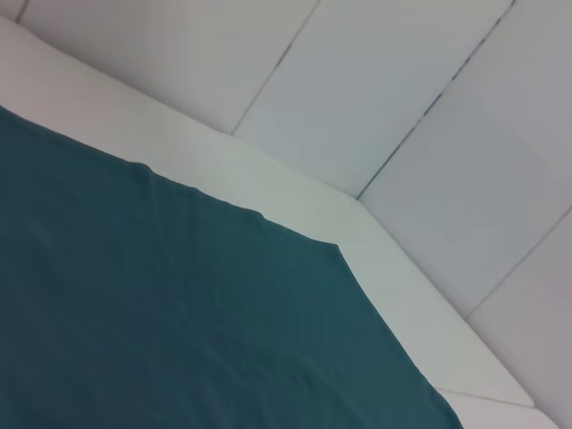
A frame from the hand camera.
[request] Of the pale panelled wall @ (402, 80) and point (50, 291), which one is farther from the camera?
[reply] The pale panelled wall @ (402, 80).
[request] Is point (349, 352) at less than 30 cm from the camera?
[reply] Nope.
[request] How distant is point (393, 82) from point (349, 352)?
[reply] 69.9 cm.
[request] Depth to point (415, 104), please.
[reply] 119.0 cm.
